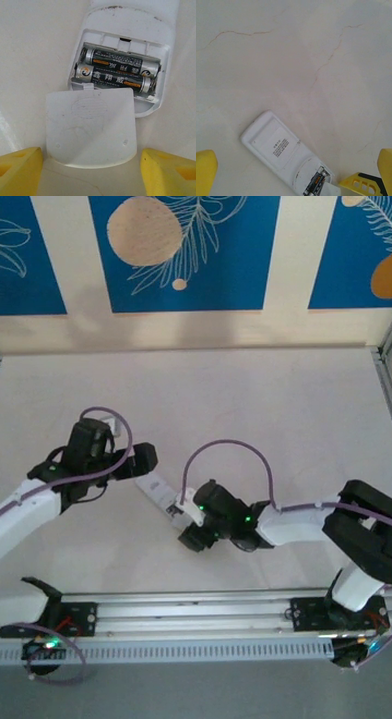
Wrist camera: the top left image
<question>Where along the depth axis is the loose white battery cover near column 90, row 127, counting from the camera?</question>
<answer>8.1 cm</answer>
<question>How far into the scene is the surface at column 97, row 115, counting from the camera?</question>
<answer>8.2 cm</answer>
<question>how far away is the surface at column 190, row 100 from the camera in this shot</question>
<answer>10.3 cm</answer>
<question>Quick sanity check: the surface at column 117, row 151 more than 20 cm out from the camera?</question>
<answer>No</answer>
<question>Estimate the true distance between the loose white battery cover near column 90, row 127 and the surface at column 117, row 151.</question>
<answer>1.8 cm</answer>
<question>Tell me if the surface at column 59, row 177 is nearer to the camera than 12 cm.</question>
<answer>Yes</answer>
